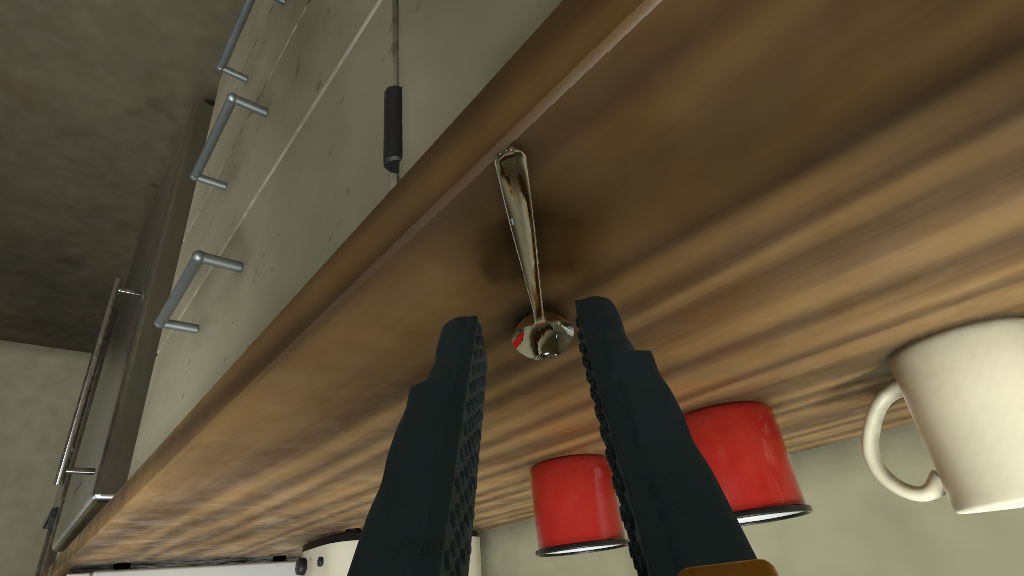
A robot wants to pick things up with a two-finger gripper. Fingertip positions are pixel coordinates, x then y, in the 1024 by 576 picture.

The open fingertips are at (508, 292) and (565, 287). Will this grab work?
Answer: Yes

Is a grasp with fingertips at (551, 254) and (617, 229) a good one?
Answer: No

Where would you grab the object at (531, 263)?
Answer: [[491, 271], [565, 261]]

